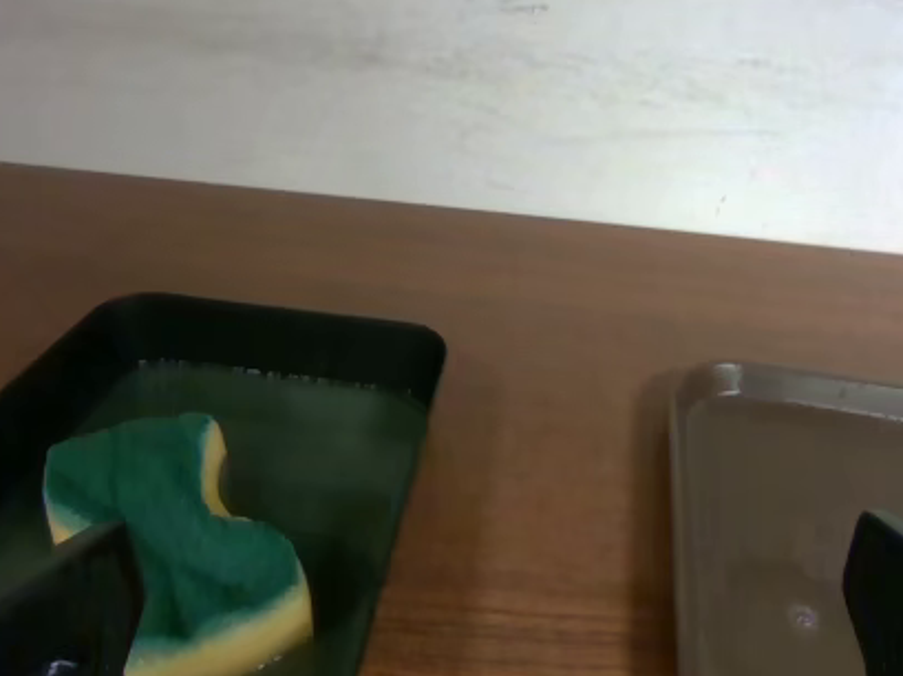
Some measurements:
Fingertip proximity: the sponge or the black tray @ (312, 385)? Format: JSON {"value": "sponge"}
